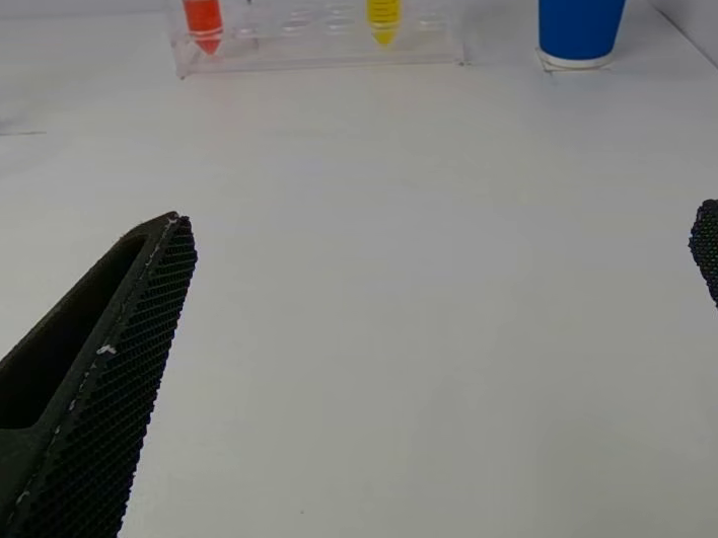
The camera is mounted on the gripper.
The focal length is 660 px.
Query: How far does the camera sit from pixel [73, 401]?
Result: It's roughly 8.3cm from the lens.
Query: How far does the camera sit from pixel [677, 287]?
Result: It's roughly 31.2cm from the lens.
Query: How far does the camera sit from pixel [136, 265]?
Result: It's roughly 10.6cm from the lens.
